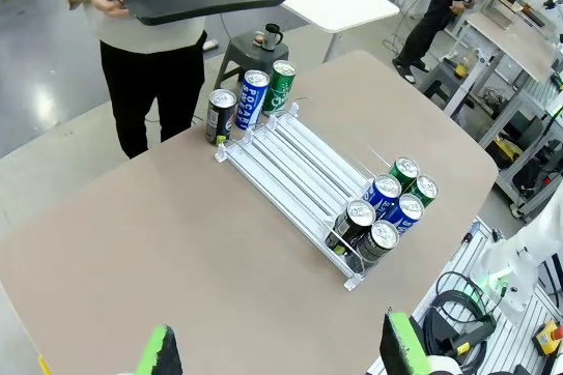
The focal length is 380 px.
> If the photo were rotated a quarter turn counterclockwise, would the blue can at (385, 189) end up nearer the bottom or top?
top
> If I push the blue can at (385, 189) from its left side, will it move toward the centre or away from the centre of the photo?
away from the centre
